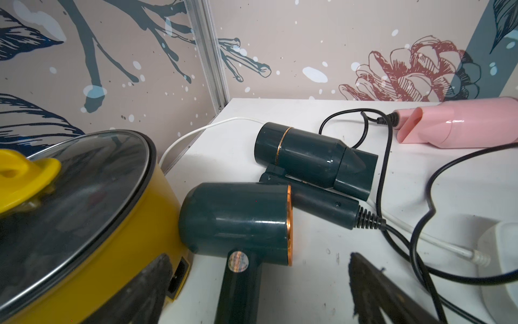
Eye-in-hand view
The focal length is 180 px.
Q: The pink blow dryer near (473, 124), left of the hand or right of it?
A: Right.
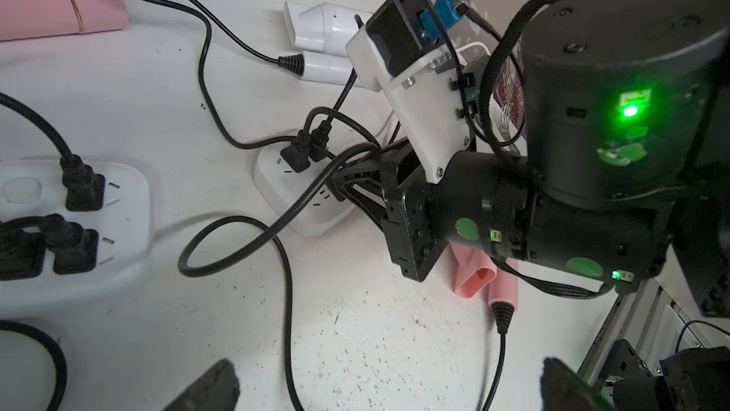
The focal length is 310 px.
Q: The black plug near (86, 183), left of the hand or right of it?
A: Left.
